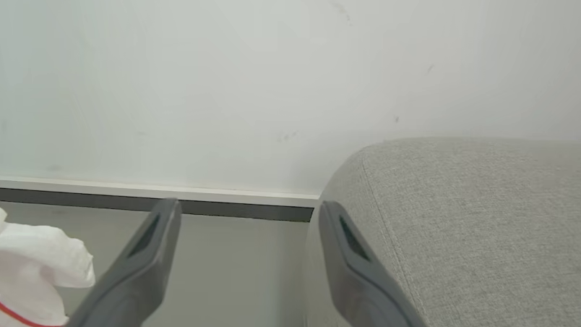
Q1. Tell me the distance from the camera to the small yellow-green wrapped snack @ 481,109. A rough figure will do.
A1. There isn't a small yellow-green wrapped snack in this view.

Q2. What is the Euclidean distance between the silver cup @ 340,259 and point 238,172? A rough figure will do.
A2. I can't find the silver cup in this picture.

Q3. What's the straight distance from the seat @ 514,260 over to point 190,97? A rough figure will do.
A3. I'd say 22 inches.

